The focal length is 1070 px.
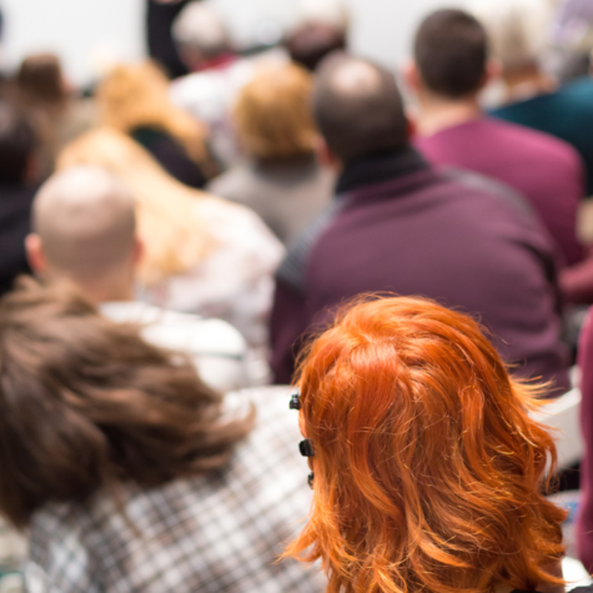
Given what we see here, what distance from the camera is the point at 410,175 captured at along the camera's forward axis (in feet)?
7.47

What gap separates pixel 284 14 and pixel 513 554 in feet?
22.7

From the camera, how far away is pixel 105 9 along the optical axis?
25.6ft

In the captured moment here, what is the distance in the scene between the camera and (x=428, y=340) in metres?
0.94

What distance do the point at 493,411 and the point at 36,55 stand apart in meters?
4.02

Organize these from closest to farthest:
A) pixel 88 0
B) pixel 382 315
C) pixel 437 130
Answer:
pixel 382 315 → pixel 437 130 → pixel 88 0

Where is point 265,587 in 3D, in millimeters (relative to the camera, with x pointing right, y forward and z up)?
(-44, 1495, -402)

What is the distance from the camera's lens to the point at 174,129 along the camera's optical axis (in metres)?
4.09

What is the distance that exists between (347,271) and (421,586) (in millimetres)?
1245

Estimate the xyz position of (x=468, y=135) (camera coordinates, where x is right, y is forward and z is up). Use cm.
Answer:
(45, 282, 42)

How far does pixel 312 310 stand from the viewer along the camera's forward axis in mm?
2236

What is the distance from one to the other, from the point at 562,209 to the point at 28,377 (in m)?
1.70

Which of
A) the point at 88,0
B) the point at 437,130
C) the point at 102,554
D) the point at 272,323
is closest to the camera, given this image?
the point at 102,554

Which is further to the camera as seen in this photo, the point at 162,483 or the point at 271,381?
the point at 271,381

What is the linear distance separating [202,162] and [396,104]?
195 centimetres

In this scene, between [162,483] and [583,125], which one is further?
[583,125]

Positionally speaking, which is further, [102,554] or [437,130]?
[437,130]

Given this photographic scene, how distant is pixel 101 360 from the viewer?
1.52 m

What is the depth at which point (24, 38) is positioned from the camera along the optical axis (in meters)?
7.70

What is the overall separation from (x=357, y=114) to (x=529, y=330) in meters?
0.63

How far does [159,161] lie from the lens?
3961 millimetres

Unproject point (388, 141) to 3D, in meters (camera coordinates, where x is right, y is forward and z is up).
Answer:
(0.20, 2.34, 0.34)

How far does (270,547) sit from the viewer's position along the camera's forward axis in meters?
1.50
